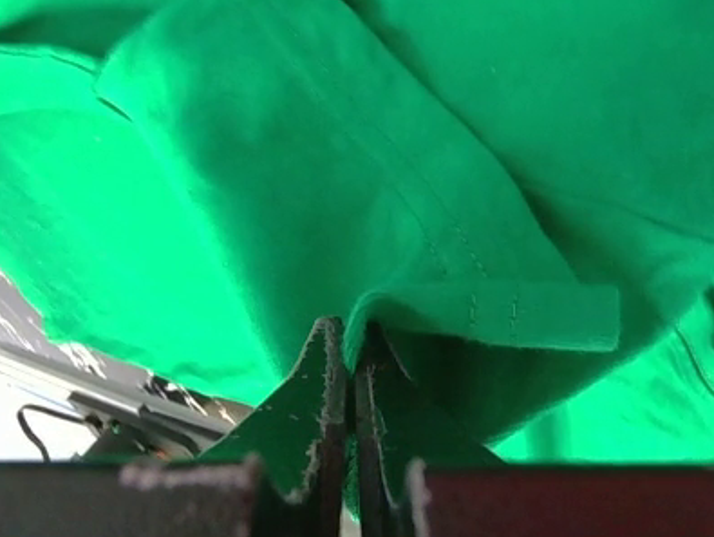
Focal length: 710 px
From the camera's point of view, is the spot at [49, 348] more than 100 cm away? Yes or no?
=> No
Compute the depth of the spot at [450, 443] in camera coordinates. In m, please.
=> 0.084 m
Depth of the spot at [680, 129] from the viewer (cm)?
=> 17.8 cm
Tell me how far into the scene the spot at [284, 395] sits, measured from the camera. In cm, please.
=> 10.1 cm
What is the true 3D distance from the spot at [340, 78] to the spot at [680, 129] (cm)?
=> 9.8 cm
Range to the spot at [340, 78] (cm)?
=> 21.7 cm
